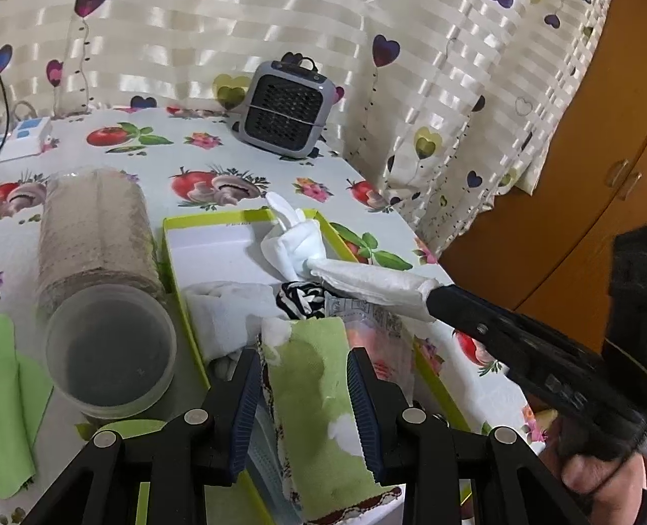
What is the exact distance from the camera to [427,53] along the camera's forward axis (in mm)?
428

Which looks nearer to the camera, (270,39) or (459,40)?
(270,39)

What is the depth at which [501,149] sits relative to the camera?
0.701 m

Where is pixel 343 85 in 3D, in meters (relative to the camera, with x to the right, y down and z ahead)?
(0.044, -0.354, 0.547)

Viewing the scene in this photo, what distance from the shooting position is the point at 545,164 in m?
0.726

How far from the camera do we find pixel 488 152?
28.80 inches

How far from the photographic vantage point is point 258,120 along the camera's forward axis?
40.0cm

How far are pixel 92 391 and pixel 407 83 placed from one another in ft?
1.937

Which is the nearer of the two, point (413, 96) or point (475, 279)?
point (413, 96)

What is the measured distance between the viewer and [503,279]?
881 mm

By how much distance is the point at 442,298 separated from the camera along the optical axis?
167mm

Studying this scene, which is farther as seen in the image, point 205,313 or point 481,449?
point 205,313

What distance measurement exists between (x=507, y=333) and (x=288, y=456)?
11.5 centimetres

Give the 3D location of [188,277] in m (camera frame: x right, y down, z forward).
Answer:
(-0.104, 0.011, 0.223)

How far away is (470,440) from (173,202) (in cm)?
30.6

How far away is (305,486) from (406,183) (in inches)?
27.30

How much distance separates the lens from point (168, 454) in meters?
0.056

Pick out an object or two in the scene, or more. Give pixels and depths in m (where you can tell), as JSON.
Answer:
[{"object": "clear plastic tub", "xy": [111, 353]}, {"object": "beige paper roll", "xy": [98, 233], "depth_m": 0.144}, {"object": "grey fan heater", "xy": [285, 109], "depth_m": 0.389}, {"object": "black-and-white striped cloth", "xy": [305, 298], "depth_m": 0.217}, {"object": "long rolled white cloth", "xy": [368, 280], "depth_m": 0.205}]
